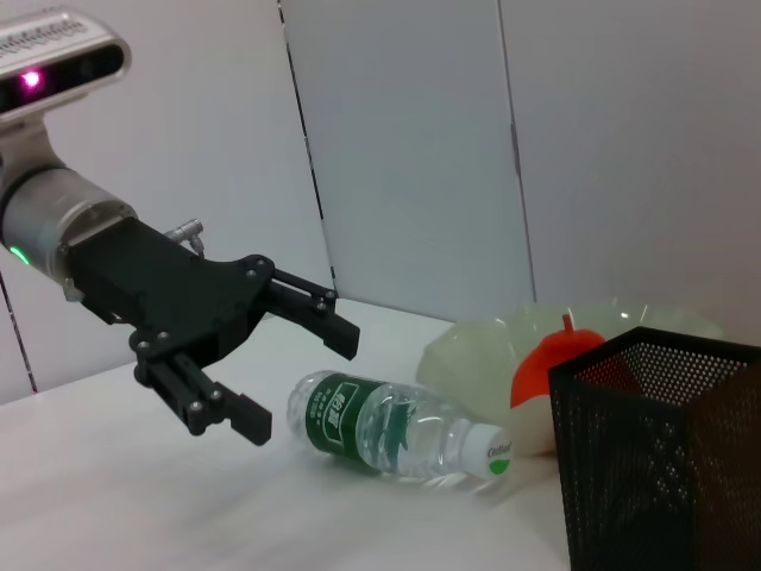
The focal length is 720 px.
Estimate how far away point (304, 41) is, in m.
0.90
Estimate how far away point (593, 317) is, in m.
0.60
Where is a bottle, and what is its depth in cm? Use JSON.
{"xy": [397, 428], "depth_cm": 47.1}
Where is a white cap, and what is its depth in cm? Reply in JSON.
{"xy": [488, 449], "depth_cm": 43.0}
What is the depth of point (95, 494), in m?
0.55
